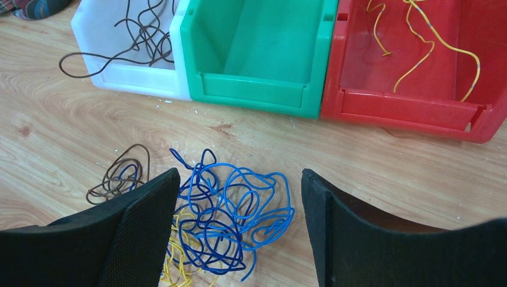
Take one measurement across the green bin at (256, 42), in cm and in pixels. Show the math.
Actual size ~ 12.0 cm
Edge pixels: (181, 38), (327, 59)
Size in the image = sqrt((327 - 181)**2 + (59 - 38)**2) = 148 px
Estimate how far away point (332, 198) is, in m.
0.10
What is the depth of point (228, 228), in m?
0.21
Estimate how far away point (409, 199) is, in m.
0.21
